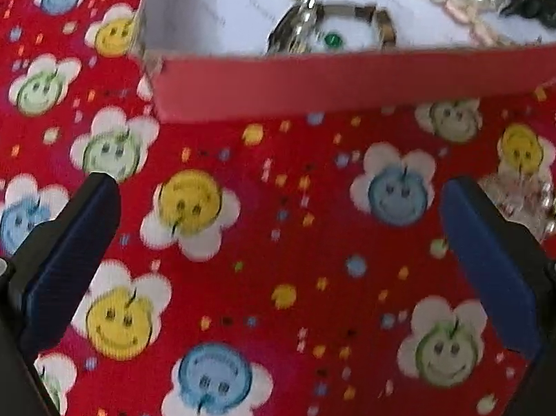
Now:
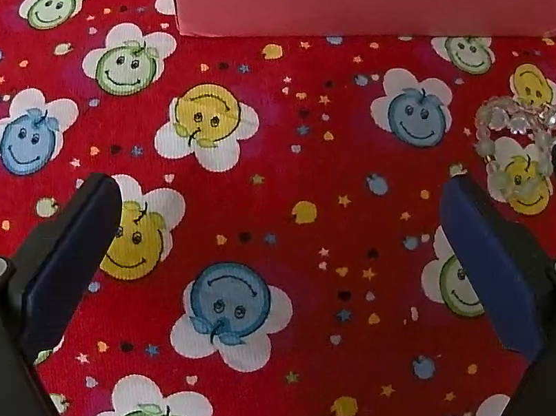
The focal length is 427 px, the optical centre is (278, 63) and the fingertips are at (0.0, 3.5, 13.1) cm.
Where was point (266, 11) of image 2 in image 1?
[243, 98]
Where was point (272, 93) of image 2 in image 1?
[253, 178]
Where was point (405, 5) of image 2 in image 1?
[386, 83]
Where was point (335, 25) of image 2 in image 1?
[316, 104]
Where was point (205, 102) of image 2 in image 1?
[187, 190]
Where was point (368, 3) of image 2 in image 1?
[347, 85]
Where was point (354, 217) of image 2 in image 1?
[332, 299]
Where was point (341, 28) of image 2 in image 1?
[322, 106]
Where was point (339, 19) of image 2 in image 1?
[319, 99]
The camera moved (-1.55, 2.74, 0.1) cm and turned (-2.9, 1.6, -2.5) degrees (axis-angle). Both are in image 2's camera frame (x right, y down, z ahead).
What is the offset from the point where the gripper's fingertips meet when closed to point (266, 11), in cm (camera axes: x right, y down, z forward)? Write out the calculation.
In image 1: (243, 98)
Lens distortion: small
With the camera's turn undone = (243, 98) rotated by (2.9, -1.6, 2.5) degrees = (230, 75)
Parallax in y = 75 - 11 = 64 px
Pixels from centre = 75 - 63 = 12 px
Depth = (focal length * move down - pixels from centre * move ahead) / parallax = (427 * 2.74 - 12 * 0.1) / 64 = (1169.98 - 1.2) / 64 = 1168.78 / 64 = 18.3 cm
Right of the camera = (x - centre x) * depth / focal length = (266 - 278) * 18.3 / 427 = -0.5 cm
Down from the camera = (y - centre y) * depth / focal length = (11 - 63) * 18.3 / 427 = -2.2 cm
Offset = (right, down, depth) - fingertips = (-0.5, -2.2, 18.3) - (0.0, 3.5, 13.1) = (-0.5, -5.7, 5.2) cm
If I closed now, would that point be between the fingertips? no
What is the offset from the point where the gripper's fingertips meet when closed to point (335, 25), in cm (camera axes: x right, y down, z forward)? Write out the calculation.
In image 1: (316, 104)
Lens distortion: small
With the camera's turn undone = (316, 104) rotated by (2.9, -1.6, 2.5) degrees = (303, 84)
Parallax in y = 84 - 25 = 59 px
Pixels from centre = 84 - 63 = 21 px
Depth = (focal length * move down - pixels from centre * move ahead) / parallax = (427 * 2.74 - 21 * 0.1) / 59 = (1169.98 - 2.1) / 59 = 1167.88 / 59 = 19.8 cm
Right of the camera = (x - centre x) * depth / focal length = (335 - 278) * 19.8 / 427 = 2.6 cm
Down from the camera = (y - centre y) * depth / focal length = (25 - 63) * 19.8 / 427 = -1.8 cm
Offset = (right, down, depth) - fingertips = (2.6, -1.8, 19.8) - (0.0, 3.5, 13.1) = (2.6, -5.3, 6.7) cm
If I closed now, would that point be between the fingertips? no
